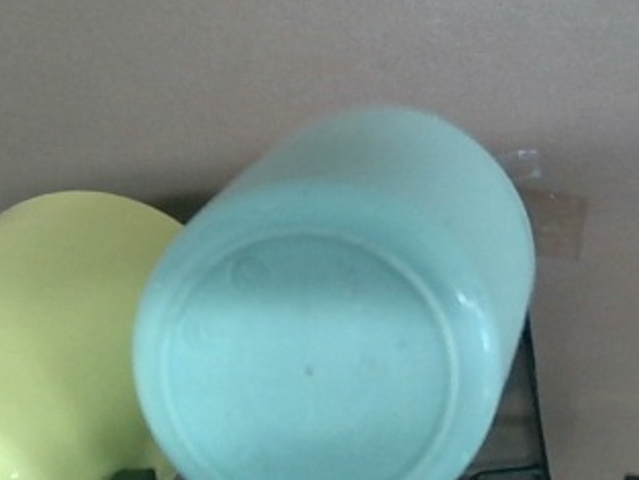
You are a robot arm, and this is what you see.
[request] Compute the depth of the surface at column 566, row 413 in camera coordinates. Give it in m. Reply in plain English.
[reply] It's roughly 0.285 m from the lens.
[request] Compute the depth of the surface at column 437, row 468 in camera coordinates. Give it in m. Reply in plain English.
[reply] It's roughly 0.121 m from the lens.
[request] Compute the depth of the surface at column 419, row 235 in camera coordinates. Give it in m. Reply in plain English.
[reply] It's roughly 0.117 m from the lens.
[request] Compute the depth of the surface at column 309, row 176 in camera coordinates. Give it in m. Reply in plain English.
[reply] It's roughly 0.124 m from the lens.
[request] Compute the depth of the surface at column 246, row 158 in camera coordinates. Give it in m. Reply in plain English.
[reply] It's roughly 0.284 m from the lens.
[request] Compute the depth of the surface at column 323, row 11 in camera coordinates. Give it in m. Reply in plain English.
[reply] It's roughly 0.268 m from the lens.
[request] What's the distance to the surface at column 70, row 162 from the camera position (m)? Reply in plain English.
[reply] Around 0.297 m.
